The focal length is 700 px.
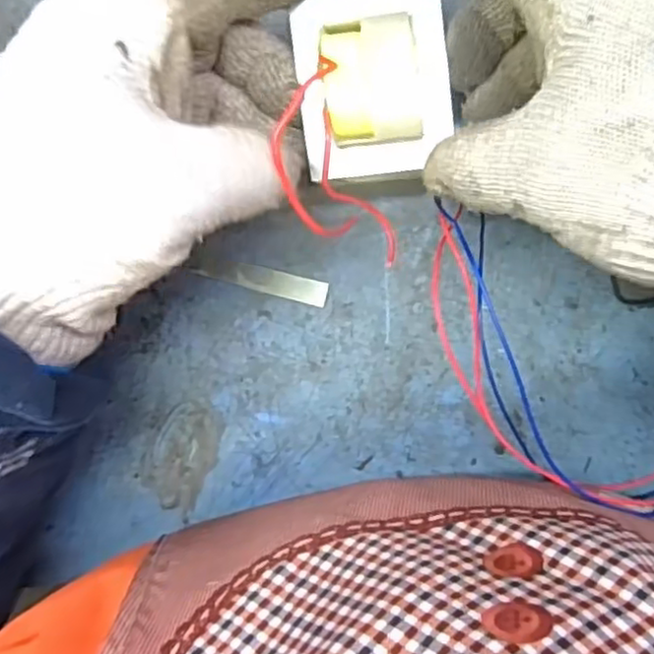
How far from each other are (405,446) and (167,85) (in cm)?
18.3

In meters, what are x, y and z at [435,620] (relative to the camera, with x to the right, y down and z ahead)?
(0.029, 0.074, 0.177)

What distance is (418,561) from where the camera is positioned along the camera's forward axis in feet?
0.675

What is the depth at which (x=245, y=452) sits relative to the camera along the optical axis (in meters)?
0.330

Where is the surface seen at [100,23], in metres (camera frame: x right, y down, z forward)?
(-0.062, -0.086, 0.203)

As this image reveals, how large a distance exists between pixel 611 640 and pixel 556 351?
15.3 centimetres

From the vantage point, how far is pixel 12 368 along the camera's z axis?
20.3 cm

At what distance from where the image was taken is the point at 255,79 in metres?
0.258

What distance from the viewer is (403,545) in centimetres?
21.8

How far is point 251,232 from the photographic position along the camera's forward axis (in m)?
0.320

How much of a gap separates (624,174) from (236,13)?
13.8 centimetres

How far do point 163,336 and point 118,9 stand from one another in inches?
6.22

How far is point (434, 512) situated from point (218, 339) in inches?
5.46

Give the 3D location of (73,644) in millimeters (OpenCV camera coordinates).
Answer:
(-79, 101, 238)

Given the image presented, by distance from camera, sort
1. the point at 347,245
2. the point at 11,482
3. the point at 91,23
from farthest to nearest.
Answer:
the point at 347,245, the point at 11,482, the point at 91,23

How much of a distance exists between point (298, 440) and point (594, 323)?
0.471 feet

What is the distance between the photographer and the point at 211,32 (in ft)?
0.734

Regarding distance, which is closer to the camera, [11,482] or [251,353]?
[11,482]

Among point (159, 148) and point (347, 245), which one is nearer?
point (159, 148)

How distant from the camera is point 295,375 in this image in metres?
0.321

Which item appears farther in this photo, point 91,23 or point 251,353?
point 251,353

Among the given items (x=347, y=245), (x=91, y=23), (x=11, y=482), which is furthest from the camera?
(x=347, y=245)

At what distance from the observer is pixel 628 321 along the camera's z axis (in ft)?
0.956
